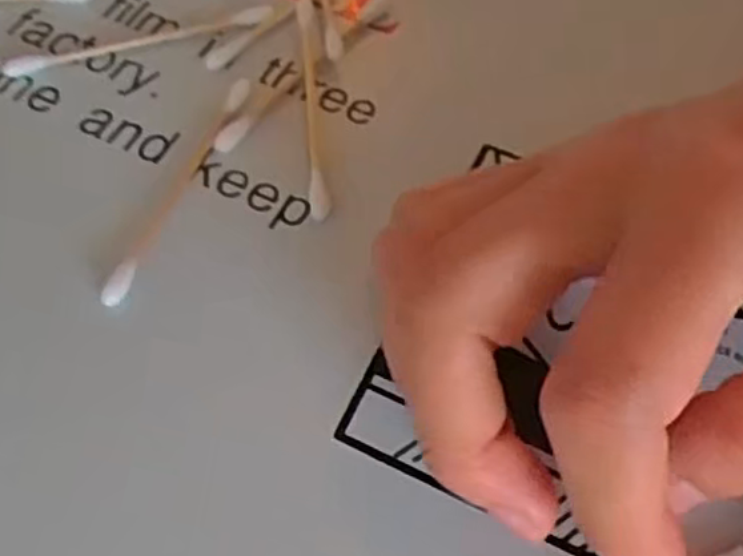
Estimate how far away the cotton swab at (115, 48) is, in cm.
23.1
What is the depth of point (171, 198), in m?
0.204
